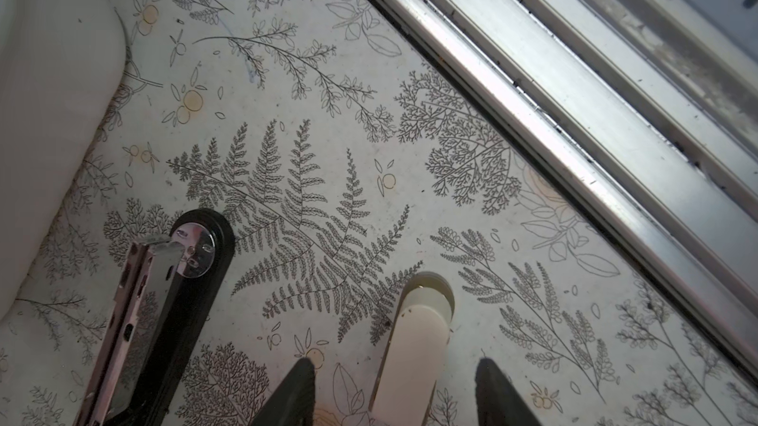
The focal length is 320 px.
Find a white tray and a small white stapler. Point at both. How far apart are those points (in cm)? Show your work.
White tray: pixel (28, 115), depth ≈ 15.3 cm
Small white stapler: pixel (413, 362), depth ≈ 13.1 cm
Offset in the image plane ≈ 21.0 cm
Depth offset = 15.3 − 13.1 = 2.2 cm
Straight-line distance = √(offset in the image plane² + depth offset²) = √(21.0² + 2.2²) = 21.1 cm
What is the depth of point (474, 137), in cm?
16.6
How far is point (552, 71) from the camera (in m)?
0.160
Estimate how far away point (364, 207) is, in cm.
17.3
